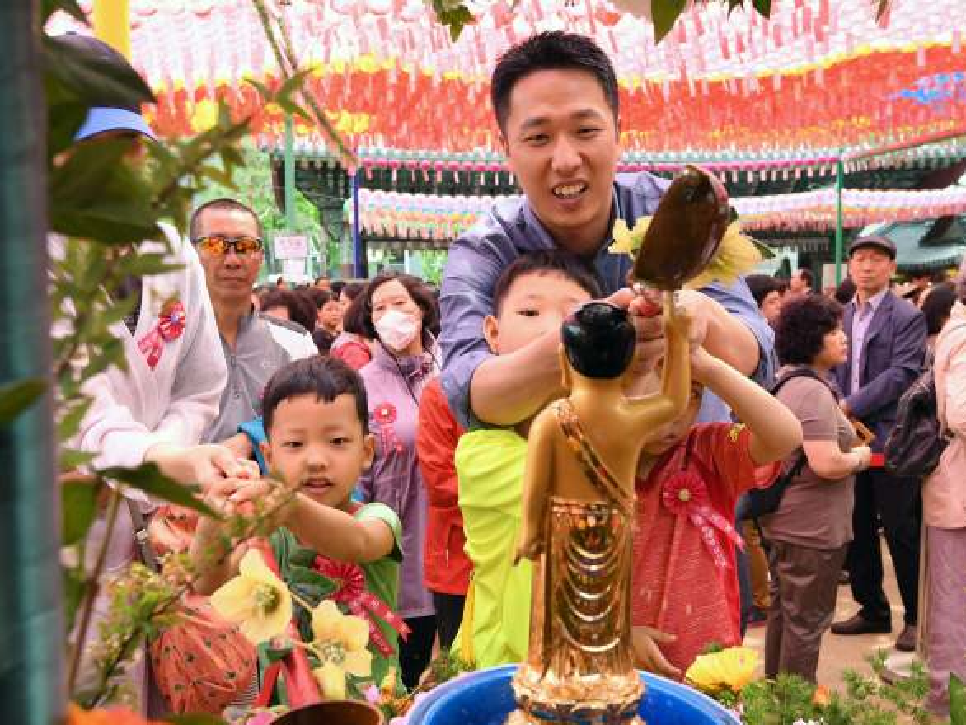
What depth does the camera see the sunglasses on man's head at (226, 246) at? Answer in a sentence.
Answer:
The sunglasses on man's head at (226, 246) lies at roughly 7.8 feet from the camera.
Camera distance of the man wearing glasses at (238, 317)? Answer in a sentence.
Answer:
The camera sees the man wearing glasses at (238, 317) at a depth of 8.1 feet.
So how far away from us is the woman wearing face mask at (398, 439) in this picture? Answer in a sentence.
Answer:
The distance from the camera to the woman wearing face mask at (398, 439) is 8.9 feet.
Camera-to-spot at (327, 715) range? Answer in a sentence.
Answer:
Measured from the camera, the spot at (327, 715) is 3.8 feet away.
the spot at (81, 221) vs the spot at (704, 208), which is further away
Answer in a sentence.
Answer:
Between the spot at (81, 221) and the spot at (704, 208), the one lying at greater depth is the spot at (704, 208).
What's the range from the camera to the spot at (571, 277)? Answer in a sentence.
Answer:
The camera is separated from the spot at (571, 277) by 5.1 feet.
